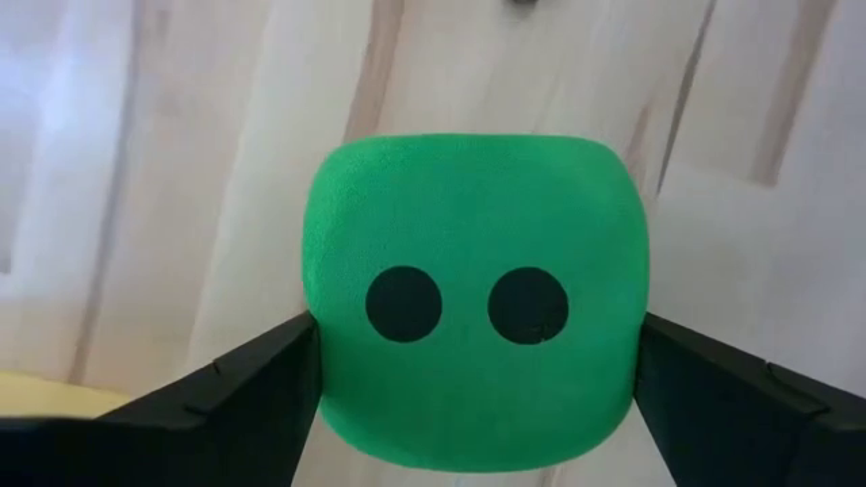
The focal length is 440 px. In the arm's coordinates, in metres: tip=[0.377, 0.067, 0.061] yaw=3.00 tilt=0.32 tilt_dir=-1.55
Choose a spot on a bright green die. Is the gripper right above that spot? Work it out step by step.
Bright green die: pixel (472, 318)
Spot straight below the gripper: (477, 323)
Error right in the image ≈ -0.002 m
Error up in the image ≈ 0.005 m
Image right, in the arm's axes = (cos(yaw), sin(yaw)) = (cos(3.00), sin(3.00)) = (-0.990, 0.141)
Image up, in the arm's axes = (-sin(yaw), cos(yaw)) = (-0.141, -0.990)
Move = error right * image right + error up * image up = -0.002 * (-0.990, 0.141) + 0.005 * (-0.141, -0.990) = (0.001, -0.005) m
New position = tip + move = (0.377, 0.067) + (0.001, -0.005) = (0.378, 0.062) m
Distance to move = sqrt(0.001^2 + (-0.005)^2) = 0.005 m
Lined up (within 0.02 m)? 0.005 < 0.02, so yes
